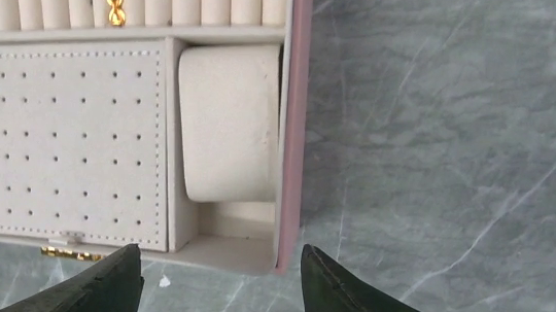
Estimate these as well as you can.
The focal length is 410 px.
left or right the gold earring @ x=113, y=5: left
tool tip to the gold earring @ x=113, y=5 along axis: 4 inches
